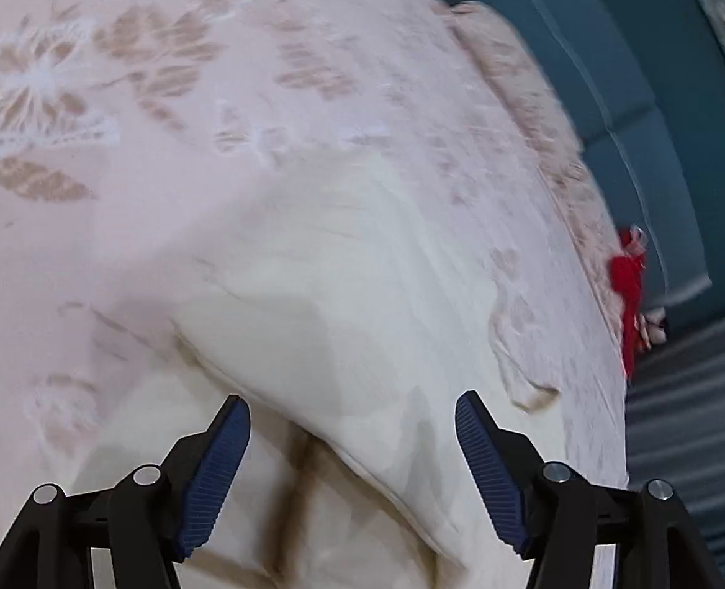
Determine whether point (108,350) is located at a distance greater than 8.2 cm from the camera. Yes.
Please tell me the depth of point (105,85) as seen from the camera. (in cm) 15.5 cm.
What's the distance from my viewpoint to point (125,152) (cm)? 16.0 cm.
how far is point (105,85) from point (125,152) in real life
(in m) 0.049 m.
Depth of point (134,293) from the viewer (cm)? 15.0 cm.
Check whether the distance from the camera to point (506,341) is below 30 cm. No.
